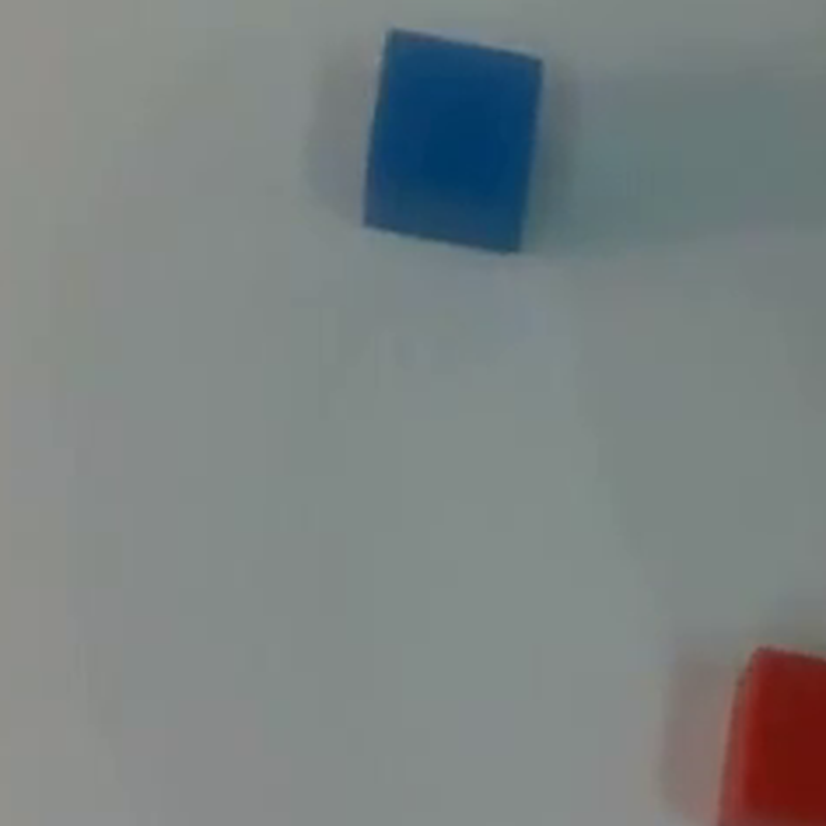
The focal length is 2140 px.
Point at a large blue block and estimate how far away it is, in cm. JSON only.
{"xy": [460, 110], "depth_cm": 38.7}
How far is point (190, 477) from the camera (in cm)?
39.0
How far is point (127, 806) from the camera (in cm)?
37.3
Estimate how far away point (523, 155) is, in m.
0.393
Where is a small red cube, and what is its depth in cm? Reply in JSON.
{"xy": [817, 726], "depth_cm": 37.0}
